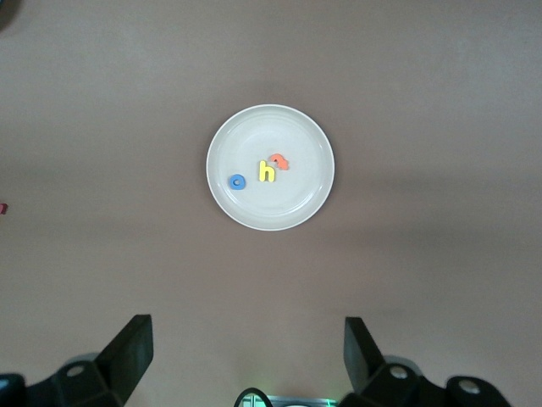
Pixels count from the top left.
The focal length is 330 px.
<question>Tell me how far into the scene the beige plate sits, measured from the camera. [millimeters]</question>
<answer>546 mm</answer>
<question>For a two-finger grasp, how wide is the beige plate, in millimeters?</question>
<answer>200 mm</answer>
